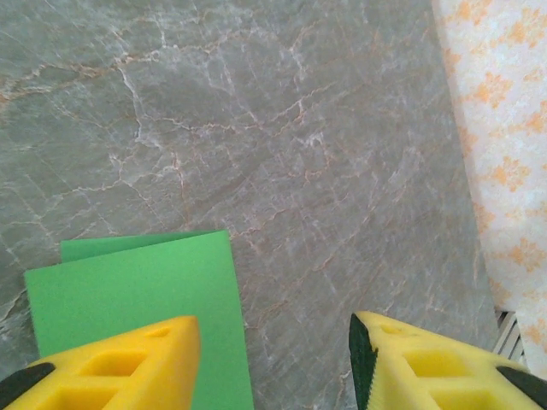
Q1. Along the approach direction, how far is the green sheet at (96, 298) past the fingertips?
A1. 1.9 inches

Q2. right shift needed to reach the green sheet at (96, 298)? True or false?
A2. false

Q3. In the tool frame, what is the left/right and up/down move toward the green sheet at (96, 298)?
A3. left by 3.2 inches; down by 1.2 inches

